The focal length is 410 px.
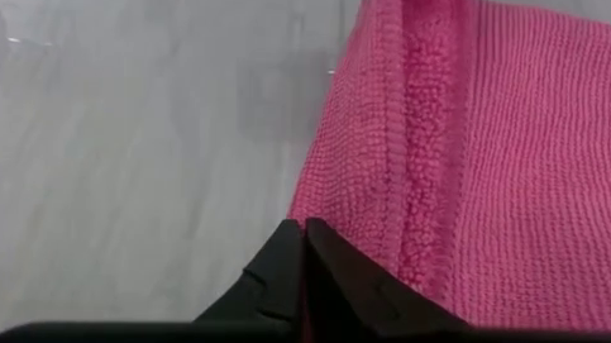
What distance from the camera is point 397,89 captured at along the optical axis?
12.1cm

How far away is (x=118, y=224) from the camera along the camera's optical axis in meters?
0.117

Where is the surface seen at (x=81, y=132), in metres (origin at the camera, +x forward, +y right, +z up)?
(0.129, -0.075, 0.013)

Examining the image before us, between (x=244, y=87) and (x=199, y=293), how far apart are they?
7.1 centimetres

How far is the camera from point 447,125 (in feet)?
0.427

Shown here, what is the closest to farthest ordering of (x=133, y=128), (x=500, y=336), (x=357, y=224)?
(x=500, y=336) < (x=357, y=224) < (x=133, y=128)

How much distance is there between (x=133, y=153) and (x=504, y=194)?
11.6 cm

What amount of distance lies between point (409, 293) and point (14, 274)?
0.351 ft

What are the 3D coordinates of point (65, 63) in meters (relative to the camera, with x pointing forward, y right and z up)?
(0.140, -0.088, 0.039)

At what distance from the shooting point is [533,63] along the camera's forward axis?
6.03 inches

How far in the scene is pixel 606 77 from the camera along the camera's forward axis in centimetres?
15.3

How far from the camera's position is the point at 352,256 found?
0.084 metres

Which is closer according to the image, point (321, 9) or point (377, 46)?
point (377, 46)

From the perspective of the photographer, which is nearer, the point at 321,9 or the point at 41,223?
the point at 41,223

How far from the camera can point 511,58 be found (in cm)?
15.3

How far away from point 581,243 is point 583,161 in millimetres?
29

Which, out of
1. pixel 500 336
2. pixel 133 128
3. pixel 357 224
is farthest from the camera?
pixel 133 128

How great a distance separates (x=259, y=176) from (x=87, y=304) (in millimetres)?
61

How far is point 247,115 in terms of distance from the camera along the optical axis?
0.137 meters

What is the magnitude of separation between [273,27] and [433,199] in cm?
8.7

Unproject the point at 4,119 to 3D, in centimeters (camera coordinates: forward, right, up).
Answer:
(12.8, -10.2, 1.8)

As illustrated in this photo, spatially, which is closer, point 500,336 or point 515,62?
point 500,336

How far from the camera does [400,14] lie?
135 millimetres
